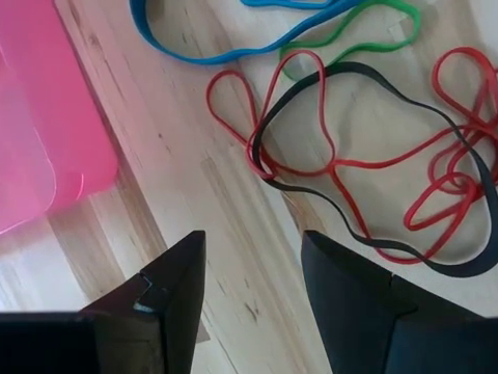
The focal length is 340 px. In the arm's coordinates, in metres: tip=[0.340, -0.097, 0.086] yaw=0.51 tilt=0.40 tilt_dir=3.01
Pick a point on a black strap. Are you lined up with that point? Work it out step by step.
Black strap: pixel (472, 268)
Spot straight below the gripper: (299, 204)
Offset right in the picture ~ 0.090 m
Offset up in the picture ~ -0.030 m
Picture right, in the arm's axes = (cos(yaw), sin(yaw)) = (cos(0.51), sin(0.51)) = (0.873, 0.488)
Picture up, in the arm's axes = (-sin(yaw), cos(yaw)) = (-0.488, 0.873)
Move = offset right * picture right + offset up * picture up = 0.090 * (0.873, 0.488) + (-0.030) * (-0.488, 0.873) = (0.093, 0.018) m
New position = tip + move = (0.340, -0.097) + (0.093, 0.018) = (0.433, -0.079) m
Length of the move = sqrt(0.093**2 + 0.018**2) = 0.095 m
Lined up (within 0.02 m)? 0.095 >= 0.02, so no
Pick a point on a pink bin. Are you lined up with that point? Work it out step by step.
Pink bin: pixel (23, 124)
Spot straight below the gripper: (299, 204)
Offset right in the picture ~ -0.207 m
Offset up in the picture ~ 0.053 m
Picture right, in the arm's axes = (cos(yaw), sin(yaw)) = (cos(0.51), sin(0.51)) = (0.873, 0.488)
Picture up, in the arm's axes = (-sin(yaw), cos(yaw)) = (-0.488, 0.873)
Move = offset right * picture right + offset up * picture up = -0.207 * (0.873, 0.488) + 0.053 * (-0.488, 0.873) = (-0.207, -0.055) m
New position = tip + move = (0.340, -0.097) + (-0.207, -0.055) = (0.133, -0.152) m
Length of the move = sqrt((-0.207)**2 + (-0.055)**2) = 0.214 m
Lined up (within 0.02 m)? 0.214 >= 0.02, so no
